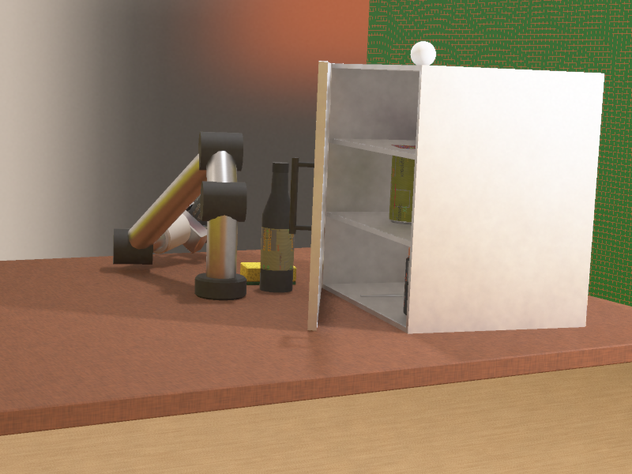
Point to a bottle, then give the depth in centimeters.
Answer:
[277, 235], 212.1 centimeters

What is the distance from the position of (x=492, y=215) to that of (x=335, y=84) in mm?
447

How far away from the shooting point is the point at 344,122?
2167mm

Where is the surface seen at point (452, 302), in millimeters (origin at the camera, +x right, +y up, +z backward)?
(213, -102, -1859)

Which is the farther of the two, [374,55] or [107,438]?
[374,55]

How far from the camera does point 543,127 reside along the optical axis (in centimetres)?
186.9

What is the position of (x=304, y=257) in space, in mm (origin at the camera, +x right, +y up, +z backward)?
(-25, -45, -2548)

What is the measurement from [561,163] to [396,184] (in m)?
0.29

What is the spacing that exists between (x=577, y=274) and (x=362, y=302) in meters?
0.36

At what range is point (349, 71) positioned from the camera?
2156 millimetres

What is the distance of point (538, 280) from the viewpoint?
6.252 feet

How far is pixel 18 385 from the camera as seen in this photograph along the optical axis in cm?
145.6

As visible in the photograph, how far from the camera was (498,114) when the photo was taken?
6.034 feet

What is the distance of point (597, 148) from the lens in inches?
75.12

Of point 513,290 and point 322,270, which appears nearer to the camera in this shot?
point 513,290

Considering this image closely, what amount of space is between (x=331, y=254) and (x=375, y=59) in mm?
5448

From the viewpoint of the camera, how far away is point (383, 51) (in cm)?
743.8

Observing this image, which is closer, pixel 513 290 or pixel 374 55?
pixel 513 290
